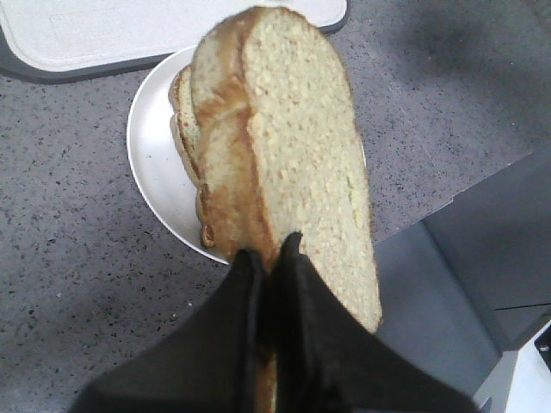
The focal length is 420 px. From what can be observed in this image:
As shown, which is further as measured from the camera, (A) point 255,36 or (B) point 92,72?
(B) point 92,72

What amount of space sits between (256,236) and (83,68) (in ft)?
0.80

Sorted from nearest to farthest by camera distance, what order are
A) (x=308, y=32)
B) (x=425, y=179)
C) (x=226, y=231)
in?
(x=226, y=231) < (x=308, y=32) < (x=425, y=179)

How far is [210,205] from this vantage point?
0.12m

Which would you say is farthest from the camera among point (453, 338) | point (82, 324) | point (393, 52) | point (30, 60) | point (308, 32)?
point (453, 338)

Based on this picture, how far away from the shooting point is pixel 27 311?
0.24 meters

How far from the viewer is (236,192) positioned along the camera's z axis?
0.391ft

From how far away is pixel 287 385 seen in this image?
0.09 meters

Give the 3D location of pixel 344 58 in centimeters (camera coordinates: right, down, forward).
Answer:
(6.6, -12.3, 40.7)

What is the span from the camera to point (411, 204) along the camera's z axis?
1.228 ft

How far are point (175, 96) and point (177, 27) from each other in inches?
2.93

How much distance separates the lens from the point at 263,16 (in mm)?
132

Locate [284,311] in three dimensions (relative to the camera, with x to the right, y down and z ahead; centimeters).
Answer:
(0.2, 3.0, 10.4)

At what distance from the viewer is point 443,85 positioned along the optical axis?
17.55 inches

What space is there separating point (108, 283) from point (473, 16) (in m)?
0.49

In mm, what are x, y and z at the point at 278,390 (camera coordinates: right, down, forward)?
(1, 49, 102)

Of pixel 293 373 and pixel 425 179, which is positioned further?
pixel 425 179

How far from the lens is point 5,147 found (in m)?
0.27

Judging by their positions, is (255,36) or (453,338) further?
(453,338)

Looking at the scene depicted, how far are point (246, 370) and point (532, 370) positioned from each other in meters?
0.55

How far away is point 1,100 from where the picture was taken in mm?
277

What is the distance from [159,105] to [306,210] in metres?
0.21

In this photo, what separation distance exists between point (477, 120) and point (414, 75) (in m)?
0.08
